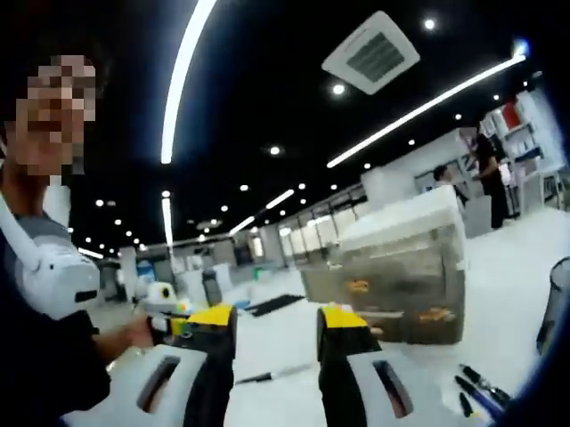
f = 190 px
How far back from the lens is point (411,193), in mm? Around 4225 millimeters.
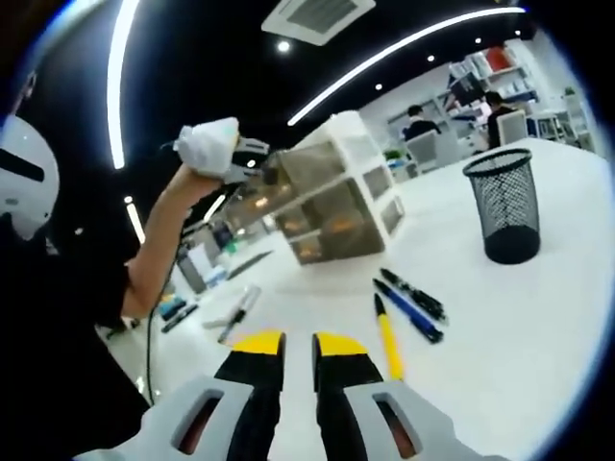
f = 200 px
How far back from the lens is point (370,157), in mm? Around 347 millimeters.
